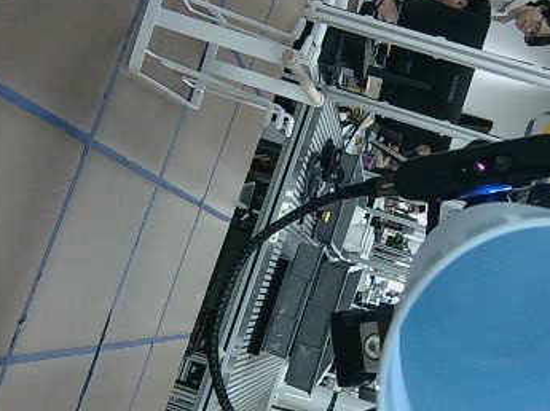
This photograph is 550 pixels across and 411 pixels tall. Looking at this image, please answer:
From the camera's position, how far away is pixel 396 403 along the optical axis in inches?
7.71

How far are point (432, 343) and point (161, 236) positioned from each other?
89.3 centimetres

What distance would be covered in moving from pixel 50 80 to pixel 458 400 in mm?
552

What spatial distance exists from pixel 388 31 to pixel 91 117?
2.922 ft

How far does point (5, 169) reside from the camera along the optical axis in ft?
2.177

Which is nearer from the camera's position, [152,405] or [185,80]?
[185,80]

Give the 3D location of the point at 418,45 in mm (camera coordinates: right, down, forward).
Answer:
(297, -332, 1512)

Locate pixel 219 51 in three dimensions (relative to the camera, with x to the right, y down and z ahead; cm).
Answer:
(-8.0, -22.4, 109.3)

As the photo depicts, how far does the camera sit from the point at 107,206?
2.930 feet

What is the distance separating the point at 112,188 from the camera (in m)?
0.891

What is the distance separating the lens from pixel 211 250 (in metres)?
1.414

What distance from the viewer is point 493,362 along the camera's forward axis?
24.2 centimetres

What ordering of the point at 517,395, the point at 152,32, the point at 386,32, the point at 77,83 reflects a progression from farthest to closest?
the point at 386,32 → the point at 152,32 → the point at 77,83 → the point at 517,395

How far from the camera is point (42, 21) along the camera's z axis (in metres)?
0.645

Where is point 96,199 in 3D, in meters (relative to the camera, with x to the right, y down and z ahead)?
(-0.199, -0.006, 0.857)

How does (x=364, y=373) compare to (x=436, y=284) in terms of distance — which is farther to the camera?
(x=364, y=373)

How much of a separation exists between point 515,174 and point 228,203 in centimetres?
110.6

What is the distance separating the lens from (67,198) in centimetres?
79.2

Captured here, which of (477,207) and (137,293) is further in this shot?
(137,293)

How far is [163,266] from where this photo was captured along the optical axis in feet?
3.831

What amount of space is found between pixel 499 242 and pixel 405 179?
114 mm

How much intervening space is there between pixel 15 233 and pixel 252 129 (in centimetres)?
74.5

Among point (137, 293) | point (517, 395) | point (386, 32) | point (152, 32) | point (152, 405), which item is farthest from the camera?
point (386, 32)
